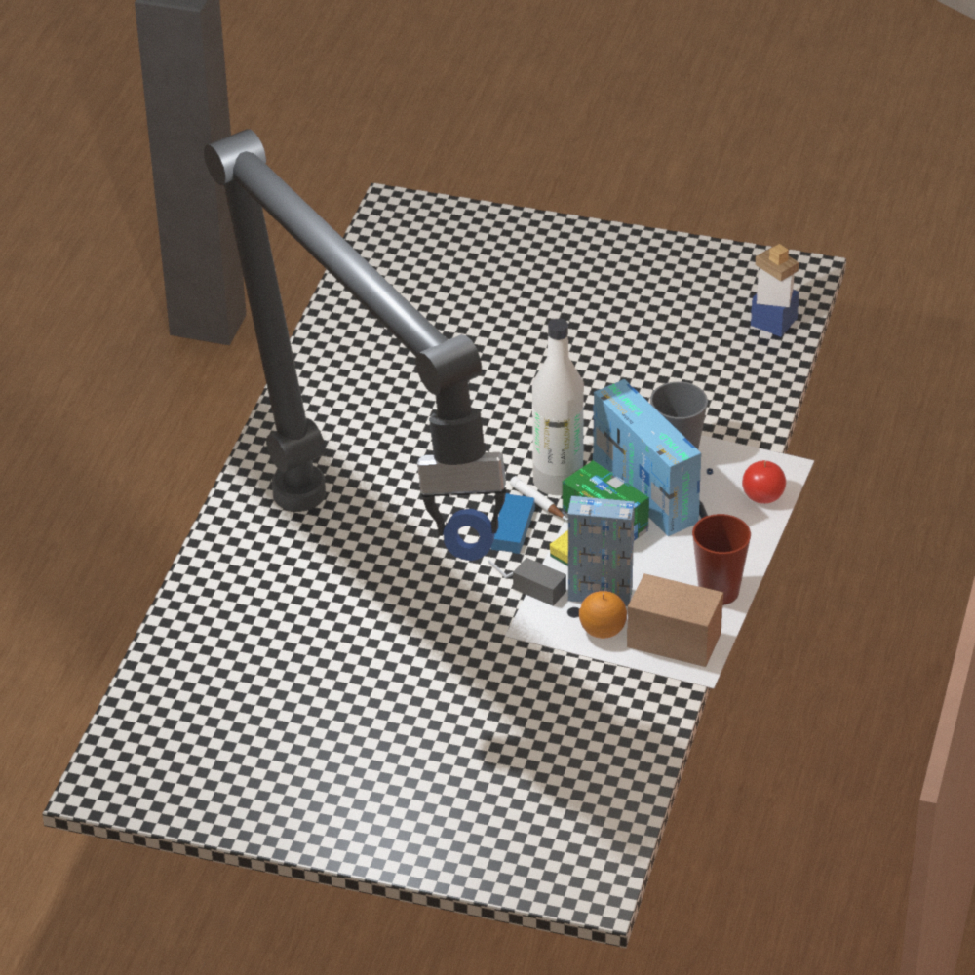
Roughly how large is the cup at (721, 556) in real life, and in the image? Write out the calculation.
True size: about 11.2 cm
Edges: (721, 514), (721, 591)
Size in the image = 591 - 514 = 77 px
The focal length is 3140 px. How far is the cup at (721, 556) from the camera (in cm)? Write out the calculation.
Distance from the camera = focal length * true size / size in the image = 3140 * 11.2 / 77 = 456.7 cm
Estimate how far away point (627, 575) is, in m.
4.512
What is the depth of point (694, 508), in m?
4.658
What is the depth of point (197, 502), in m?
5.907
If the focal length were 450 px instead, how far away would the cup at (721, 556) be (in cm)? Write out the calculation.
Distance from the camera = focal length * true size / size in the image = 450 * 11.2 / 77 = 65.5 cm
